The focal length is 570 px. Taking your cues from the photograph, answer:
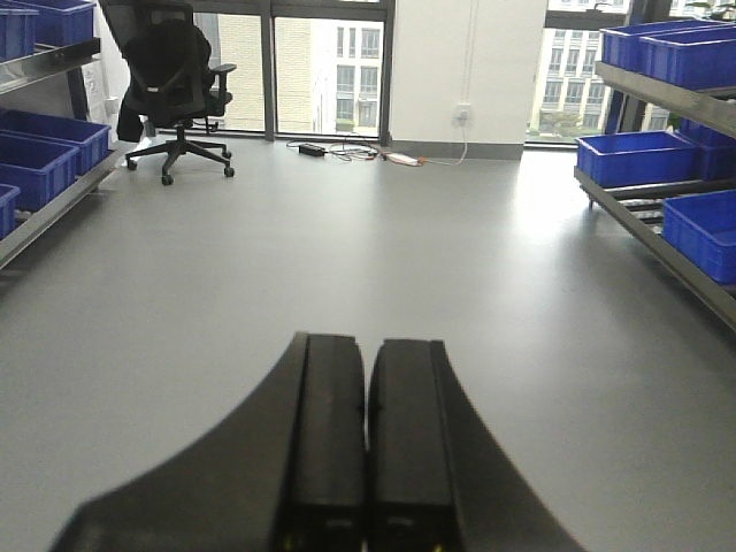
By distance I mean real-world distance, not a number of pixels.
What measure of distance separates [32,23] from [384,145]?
2250 mm

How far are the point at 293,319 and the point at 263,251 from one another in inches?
21.86

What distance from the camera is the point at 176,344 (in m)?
1.75

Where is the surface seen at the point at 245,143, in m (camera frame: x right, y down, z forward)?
(-0.759, -0.741, 3.892)

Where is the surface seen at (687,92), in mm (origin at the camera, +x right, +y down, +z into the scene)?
(1160, -558, 2014)

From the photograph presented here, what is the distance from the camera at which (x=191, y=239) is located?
2450 millimetres

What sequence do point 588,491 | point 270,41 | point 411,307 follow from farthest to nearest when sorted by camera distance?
point 270,41
point 411,307
point 588,491

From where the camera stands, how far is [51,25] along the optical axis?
233.5 cm

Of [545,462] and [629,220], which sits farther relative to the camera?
[629,220]

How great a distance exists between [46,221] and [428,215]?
1650 mm

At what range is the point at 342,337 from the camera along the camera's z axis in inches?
4.70

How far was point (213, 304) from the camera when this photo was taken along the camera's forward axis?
197.1 cm

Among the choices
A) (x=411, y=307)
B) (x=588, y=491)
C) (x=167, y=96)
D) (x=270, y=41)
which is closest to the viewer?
(x=588, y=491)

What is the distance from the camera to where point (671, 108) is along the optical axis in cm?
211.6

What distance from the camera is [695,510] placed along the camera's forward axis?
1.25 meters

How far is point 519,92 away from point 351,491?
3765mm

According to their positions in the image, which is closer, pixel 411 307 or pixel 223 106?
pixel 411 307

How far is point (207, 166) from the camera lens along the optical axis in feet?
11.16

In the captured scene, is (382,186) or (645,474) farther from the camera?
(382,186)

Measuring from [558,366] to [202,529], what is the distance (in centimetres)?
179.4

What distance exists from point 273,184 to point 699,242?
204.9 cm

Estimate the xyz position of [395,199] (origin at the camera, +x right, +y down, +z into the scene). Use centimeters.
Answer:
(20.3, -27.2, 297.9)

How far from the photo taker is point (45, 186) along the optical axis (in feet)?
7.04
